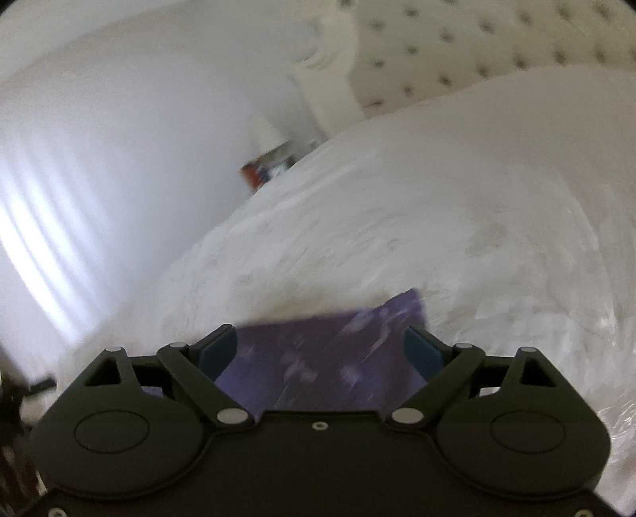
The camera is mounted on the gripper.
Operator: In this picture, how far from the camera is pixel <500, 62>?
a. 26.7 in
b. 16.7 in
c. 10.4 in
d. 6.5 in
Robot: a
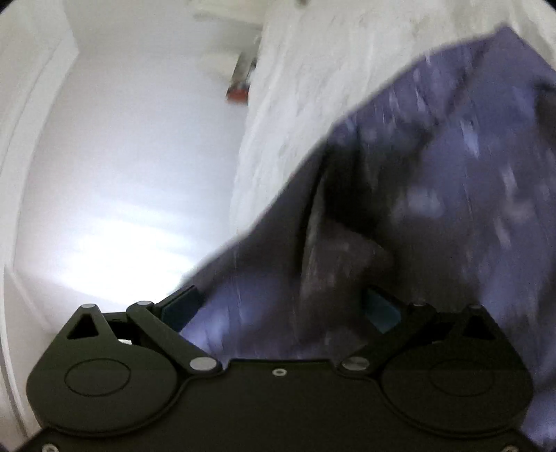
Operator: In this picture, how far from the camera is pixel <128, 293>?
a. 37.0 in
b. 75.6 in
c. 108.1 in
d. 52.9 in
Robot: d
